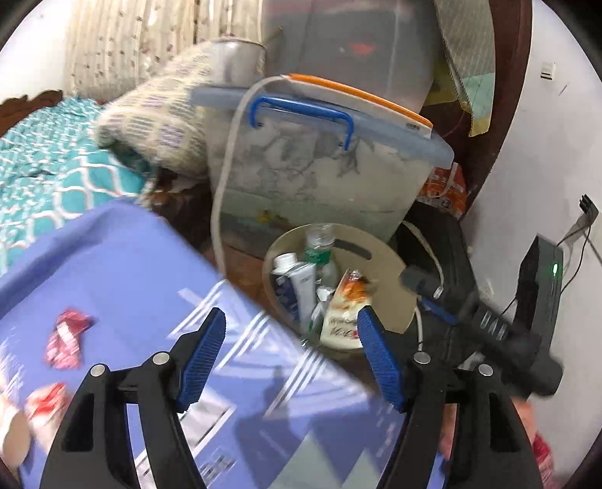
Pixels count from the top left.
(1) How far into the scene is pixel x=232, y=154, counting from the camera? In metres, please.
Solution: About 0.39 metres from the camera.
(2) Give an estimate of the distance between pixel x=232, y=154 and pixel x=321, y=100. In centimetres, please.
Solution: About 19 centimetres apart.
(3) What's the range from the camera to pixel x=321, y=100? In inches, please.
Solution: 11 inches, roughly.
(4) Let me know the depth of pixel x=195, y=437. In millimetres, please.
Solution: The depth is 130 millimetres.
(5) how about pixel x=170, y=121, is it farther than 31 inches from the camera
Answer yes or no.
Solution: No
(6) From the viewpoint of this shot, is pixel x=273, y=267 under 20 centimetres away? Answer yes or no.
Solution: No
